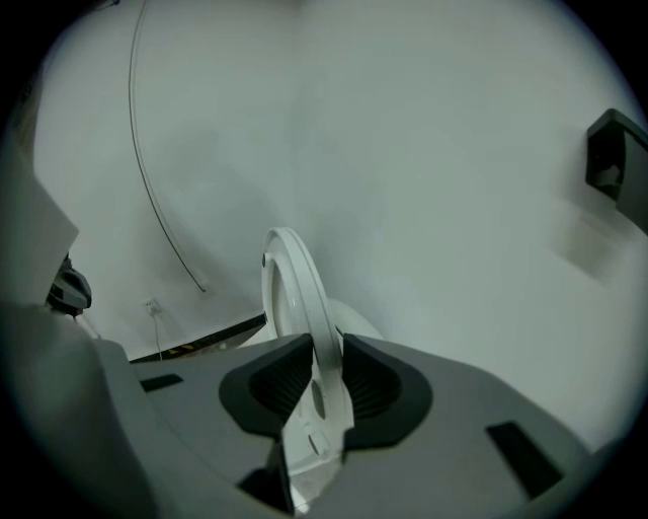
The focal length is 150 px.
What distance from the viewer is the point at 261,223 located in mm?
785

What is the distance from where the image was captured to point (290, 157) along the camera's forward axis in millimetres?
725

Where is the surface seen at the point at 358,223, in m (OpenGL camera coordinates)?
(0.109, 0.121, -0.499)

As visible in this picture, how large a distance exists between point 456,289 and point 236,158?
3.099ft

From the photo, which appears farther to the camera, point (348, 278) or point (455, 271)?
point (348, 278)

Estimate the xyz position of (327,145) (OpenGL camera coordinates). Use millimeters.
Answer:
(5, 426, -496)

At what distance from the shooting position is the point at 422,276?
36.4 centimetres

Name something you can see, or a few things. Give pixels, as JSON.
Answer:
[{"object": "toilet lid", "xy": [294, 284]}]

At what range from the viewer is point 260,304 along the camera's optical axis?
0.976 metres

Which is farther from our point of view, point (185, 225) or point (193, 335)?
point (193, 335)

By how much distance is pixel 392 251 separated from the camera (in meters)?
0.425

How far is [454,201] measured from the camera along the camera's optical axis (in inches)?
10.12

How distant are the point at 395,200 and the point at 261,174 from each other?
0.651 metres

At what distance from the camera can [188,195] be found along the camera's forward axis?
51.8 centimetres

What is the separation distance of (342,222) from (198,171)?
0.670 meters

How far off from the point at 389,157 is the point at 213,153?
0.714 metres

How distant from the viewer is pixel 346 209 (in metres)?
0.526

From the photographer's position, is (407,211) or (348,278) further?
(348,278)
